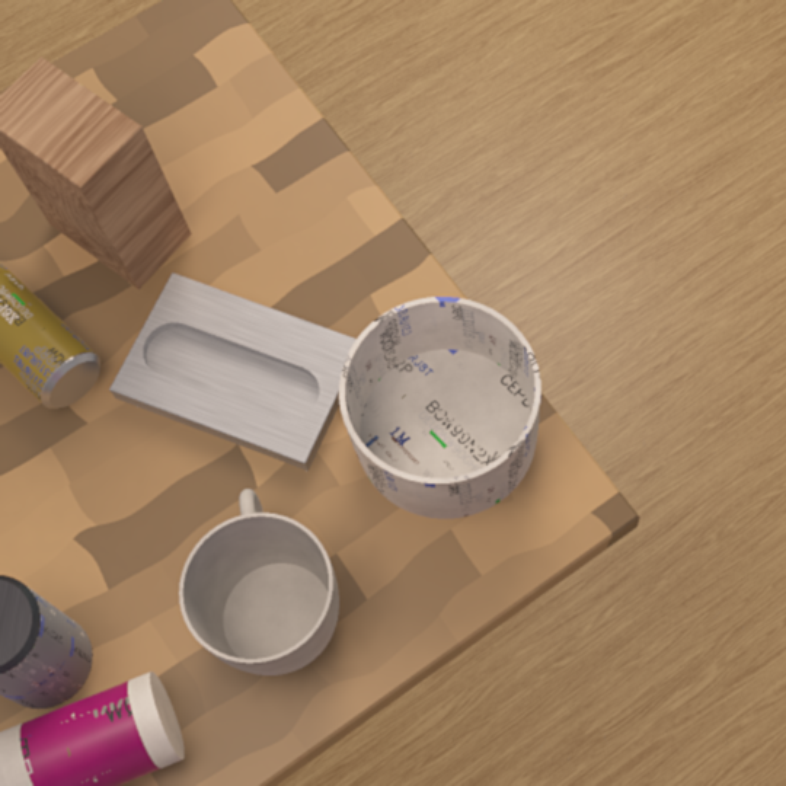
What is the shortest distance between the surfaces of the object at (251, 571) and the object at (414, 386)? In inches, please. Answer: 2.5
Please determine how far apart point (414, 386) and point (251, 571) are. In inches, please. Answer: 7.1
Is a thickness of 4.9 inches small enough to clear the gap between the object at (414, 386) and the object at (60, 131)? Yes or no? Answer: Yes
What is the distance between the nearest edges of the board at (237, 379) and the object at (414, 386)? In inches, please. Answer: 0.6
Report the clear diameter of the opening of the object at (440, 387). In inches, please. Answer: 5.2
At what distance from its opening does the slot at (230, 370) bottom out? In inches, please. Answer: 0.4
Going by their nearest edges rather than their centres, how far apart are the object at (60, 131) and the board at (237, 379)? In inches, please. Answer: 0.8
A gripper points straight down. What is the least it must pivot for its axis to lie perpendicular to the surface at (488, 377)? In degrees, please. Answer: 0
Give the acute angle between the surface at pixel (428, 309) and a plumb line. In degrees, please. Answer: 2
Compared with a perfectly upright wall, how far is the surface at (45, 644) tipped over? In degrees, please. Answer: 0
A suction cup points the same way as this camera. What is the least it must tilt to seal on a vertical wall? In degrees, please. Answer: 67
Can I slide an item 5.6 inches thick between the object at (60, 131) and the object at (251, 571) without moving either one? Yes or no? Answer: Yes
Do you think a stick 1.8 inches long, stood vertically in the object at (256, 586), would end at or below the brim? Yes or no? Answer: Yes
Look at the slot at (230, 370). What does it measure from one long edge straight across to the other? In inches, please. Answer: 1.7
